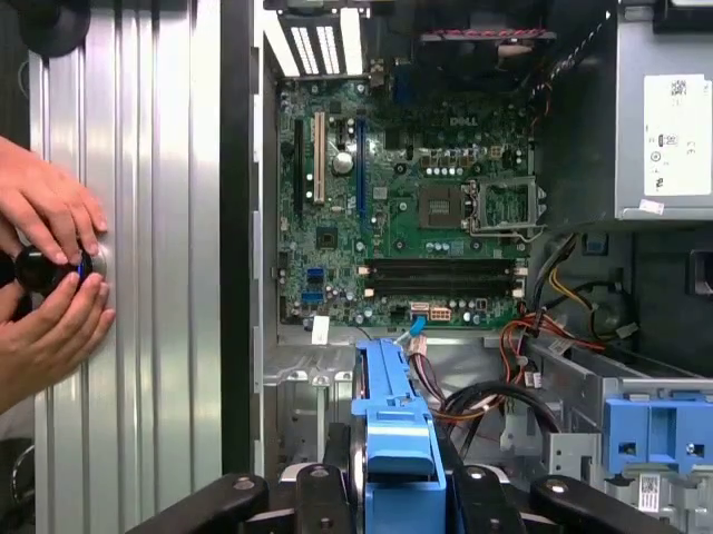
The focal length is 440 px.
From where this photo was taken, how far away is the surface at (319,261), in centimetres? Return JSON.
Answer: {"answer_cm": 44.1}
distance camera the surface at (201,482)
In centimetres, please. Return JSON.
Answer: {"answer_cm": 47.0}
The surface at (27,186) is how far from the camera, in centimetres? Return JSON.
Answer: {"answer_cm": 40.7}
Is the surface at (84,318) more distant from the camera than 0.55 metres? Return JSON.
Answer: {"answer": false}
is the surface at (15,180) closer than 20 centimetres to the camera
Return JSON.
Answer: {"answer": false}
